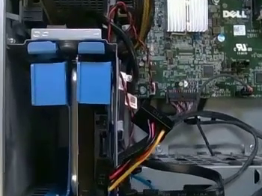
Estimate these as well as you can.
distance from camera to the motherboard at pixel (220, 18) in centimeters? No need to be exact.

Approx. 34 centimeters

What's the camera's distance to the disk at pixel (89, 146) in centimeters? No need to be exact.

Approx. 19 centimeters

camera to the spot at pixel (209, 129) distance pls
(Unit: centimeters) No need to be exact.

Approx. 34 centimeters

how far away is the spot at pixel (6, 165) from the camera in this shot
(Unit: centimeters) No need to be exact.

Approx. 19 centimeters

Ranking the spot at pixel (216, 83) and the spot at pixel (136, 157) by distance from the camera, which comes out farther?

The spot at pixel (216, 83)

